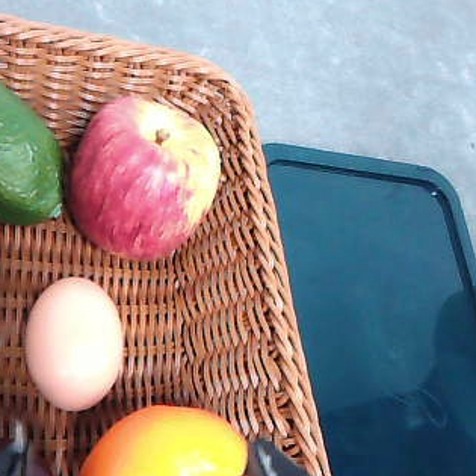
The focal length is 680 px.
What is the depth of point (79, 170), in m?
0.322
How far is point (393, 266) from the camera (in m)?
0.442
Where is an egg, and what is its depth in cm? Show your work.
Position in the image: (74, 334)
Edges: (74, 277), (74, 410)
Span in pixels = 410 - 277 = 133 px
Real span ~ 5.9 cm
Distance = focal length * real span / span in pixels = 680 * 5.9 / 133 = 30.2 cm
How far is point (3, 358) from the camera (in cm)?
32.0
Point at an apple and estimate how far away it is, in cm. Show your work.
Position in the image: (145, 176)
Edges: (107, 248), (177, 109)
Span in pixels = sqrt((177 - 107)**2 + (248 - 109)**2) = 156 px
Real span ~ 7.6 cm
Distance = focal length * real span / span in pixels = 680 * 7.6 / 156 = 33.1 cm
